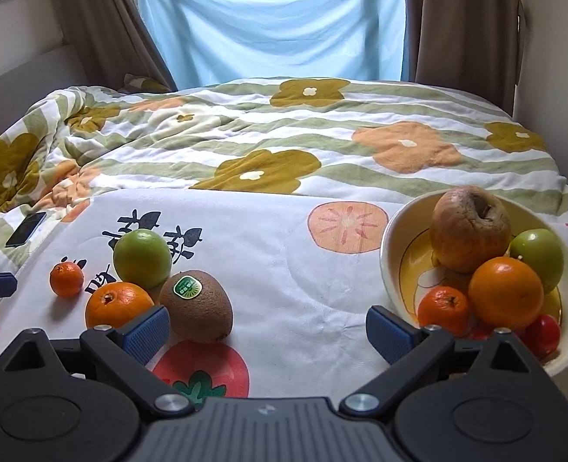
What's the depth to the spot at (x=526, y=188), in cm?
Depth: 59.5 centimeters.
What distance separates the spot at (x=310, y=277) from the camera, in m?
It's roughly 0.270 meters from the lens.
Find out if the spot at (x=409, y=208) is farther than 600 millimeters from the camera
No
